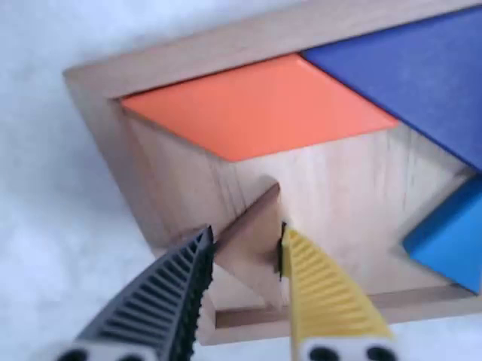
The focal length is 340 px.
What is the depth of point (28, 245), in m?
0.136
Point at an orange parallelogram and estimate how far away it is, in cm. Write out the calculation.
Position in the image: (279, 104)
Edge pixels: (249, 65), (268, 154)
Size in pixels = sqrt((268 - 249)^2 + (154 - 65)^2) = 91 px
Actual size: about 2.7 cm
Depth = focal length * actual size / size in pixels = 340 * 2.7 / 91 = 10.1 cm
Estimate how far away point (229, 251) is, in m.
0.119
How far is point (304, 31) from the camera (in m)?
0.086
